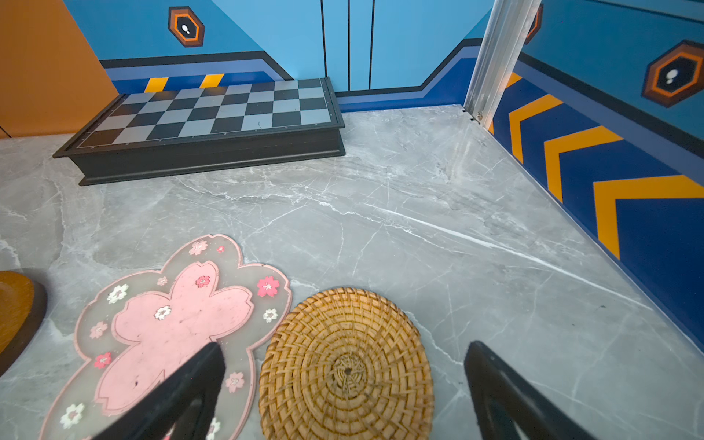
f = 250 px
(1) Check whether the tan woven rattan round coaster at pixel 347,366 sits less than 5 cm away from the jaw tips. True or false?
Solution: false
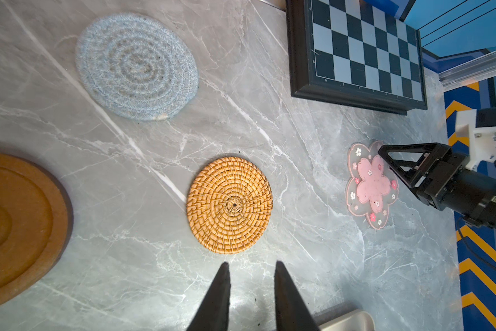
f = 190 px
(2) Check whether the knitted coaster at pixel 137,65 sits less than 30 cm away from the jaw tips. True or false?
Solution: true
